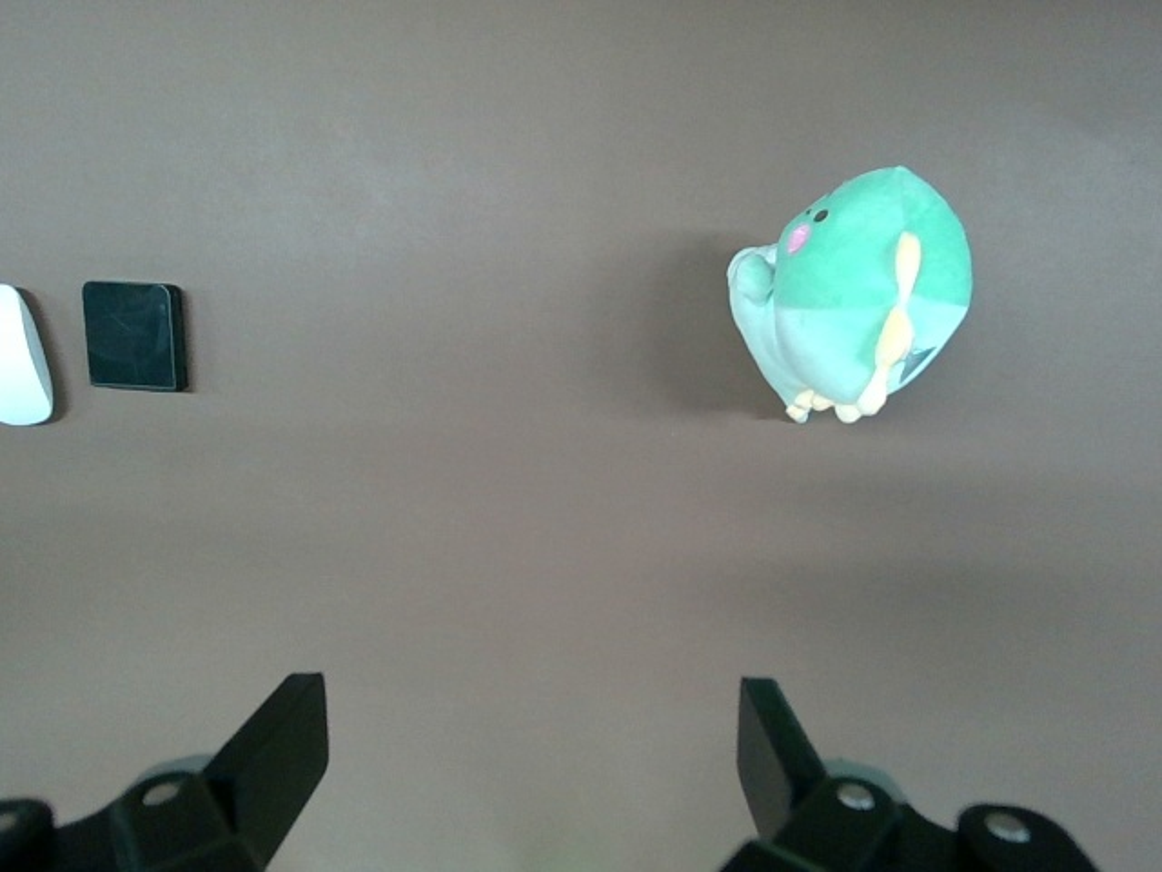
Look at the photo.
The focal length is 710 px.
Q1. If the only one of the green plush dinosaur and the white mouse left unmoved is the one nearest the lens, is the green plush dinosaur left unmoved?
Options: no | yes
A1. yes

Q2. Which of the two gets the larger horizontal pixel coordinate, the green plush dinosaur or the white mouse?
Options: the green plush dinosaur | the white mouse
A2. the green plush dinosaur

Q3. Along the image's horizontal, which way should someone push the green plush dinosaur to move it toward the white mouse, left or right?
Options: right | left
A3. left

